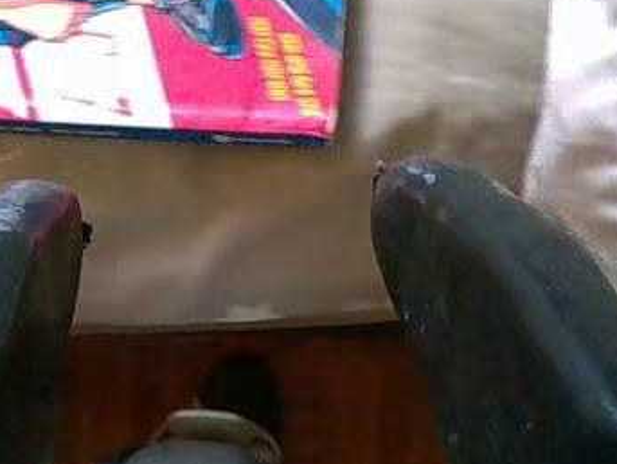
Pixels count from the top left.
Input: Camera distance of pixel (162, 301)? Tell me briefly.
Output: 27.9 centimetres or so.
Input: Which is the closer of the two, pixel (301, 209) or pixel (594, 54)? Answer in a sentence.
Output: Pixel (594, 54) is nearer the lens.
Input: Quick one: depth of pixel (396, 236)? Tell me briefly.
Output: About 9.8 centimetres.
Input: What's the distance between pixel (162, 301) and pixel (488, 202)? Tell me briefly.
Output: 21.6 centimetres
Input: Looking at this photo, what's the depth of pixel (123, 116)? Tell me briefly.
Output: Roughly 23.9 centimetres.
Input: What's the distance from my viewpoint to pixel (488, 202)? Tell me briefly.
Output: 8.0 centimetres from the camera.
